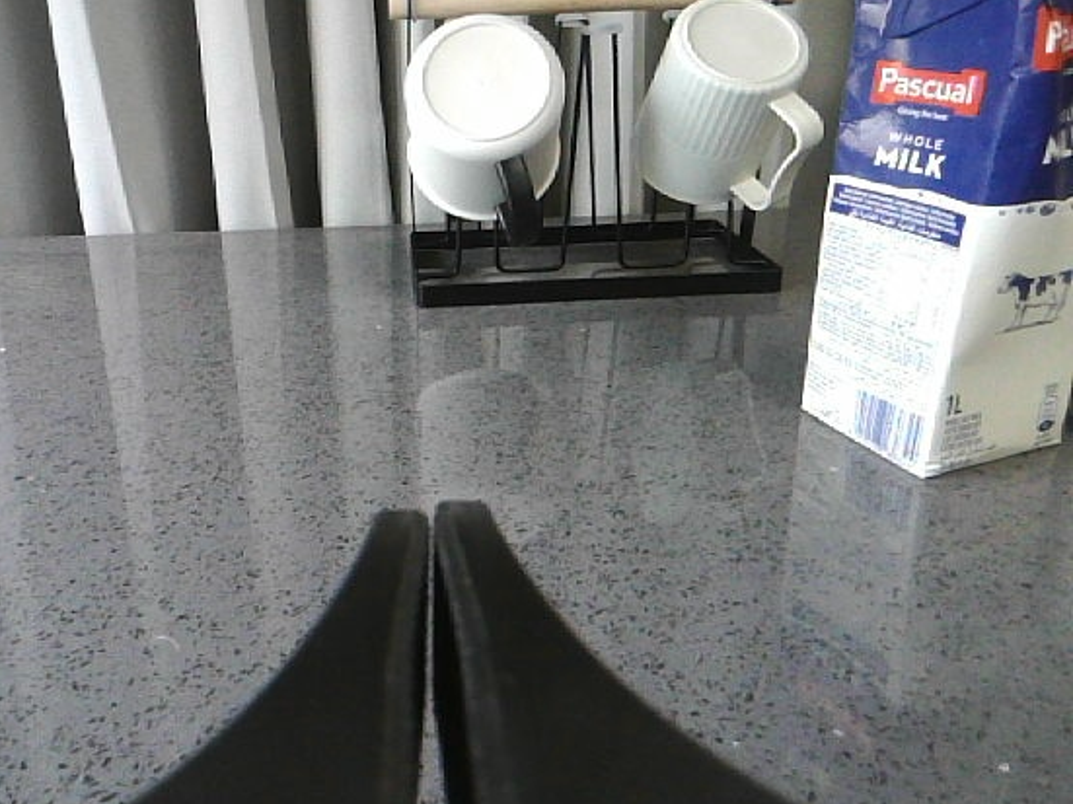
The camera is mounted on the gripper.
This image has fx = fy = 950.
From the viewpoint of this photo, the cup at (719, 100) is 51.5 centimeters away.
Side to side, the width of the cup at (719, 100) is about 9.7 centimeters.
